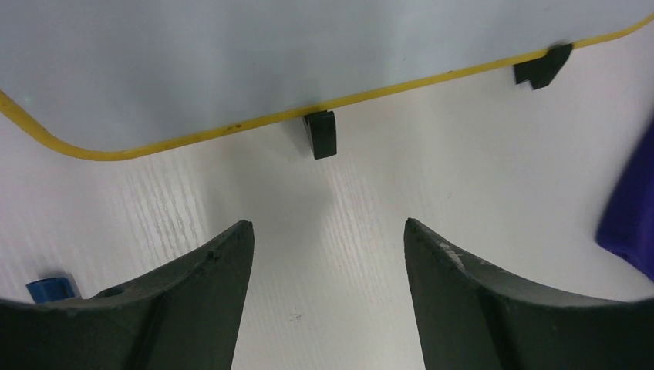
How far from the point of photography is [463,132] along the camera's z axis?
0.730 ft

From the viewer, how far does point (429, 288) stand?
0.109m

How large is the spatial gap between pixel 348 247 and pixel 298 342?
0.067 meters

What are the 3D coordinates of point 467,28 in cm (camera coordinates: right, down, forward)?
(6.5, -7.6, 15.9)

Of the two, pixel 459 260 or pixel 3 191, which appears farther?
pixel 3 191

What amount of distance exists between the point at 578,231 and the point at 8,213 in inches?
14.29

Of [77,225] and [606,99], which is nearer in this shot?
[77,225]

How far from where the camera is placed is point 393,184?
21.3 cm

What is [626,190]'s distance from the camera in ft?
0.846

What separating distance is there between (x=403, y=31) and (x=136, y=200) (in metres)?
0.158

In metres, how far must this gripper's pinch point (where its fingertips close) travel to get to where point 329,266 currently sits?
0.065

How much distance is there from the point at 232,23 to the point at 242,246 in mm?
81

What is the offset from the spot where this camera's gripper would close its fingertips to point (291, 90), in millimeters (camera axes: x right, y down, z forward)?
(-17, -63, 4)

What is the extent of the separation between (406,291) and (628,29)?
21.9 centimetres

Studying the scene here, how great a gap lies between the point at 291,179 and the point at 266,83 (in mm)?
65

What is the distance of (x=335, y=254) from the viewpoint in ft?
0.677

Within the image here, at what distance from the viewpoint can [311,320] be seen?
0.677ft

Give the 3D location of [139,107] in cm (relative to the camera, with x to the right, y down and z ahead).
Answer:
(-7.8, -3.2, 13.3)

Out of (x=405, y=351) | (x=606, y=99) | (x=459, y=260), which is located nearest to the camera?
(x=459, y=260)

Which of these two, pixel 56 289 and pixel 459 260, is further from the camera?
pixel 56 289

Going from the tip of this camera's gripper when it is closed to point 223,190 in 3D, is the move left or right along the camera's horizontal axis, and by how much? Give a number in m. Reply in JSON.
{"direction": "left", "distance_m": 0.059}

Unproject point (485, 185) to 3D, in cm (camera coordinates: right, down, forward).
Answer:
(10.7, -0.1, 23.1)

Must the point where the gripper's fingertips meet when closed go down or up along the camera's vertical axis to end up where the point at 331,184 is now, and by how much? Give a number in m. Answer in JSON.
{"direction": "up", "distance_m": 0.020}

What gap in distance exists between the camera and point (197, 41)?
0.385 feet

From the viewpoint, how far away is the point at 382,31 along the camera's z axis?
0.143 metres

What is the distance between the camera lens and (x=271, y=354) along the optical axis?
0.202 metres

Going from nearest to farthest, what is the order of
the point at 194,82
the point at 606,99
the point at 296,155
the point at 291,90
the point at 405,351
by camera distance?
the point at 194,82
the point at 291,90
the point at 296,155
the point at 405,351
the point at 606,99
